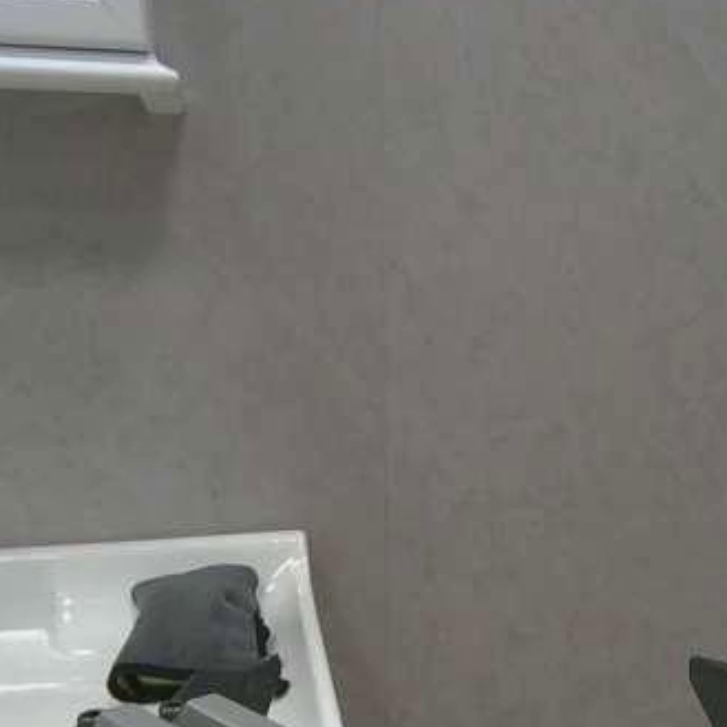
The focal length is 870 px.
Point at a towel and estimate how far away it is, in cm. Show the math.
Location: (197, 628)
Endpoints: (130, 629), (273, 640)
Size in pixels = √((273 − 130)² + (640 − 629)²) = 143 px
Real size ≈ 10.8 cm
Depth = focal length × real size ÷ size in pixels = 870 × 10.8 ÷ 143 = 65.7 cm
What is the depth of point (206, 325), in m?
0.75
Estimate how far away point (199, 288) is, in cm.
74.0
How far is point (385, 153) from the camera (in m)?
0.75
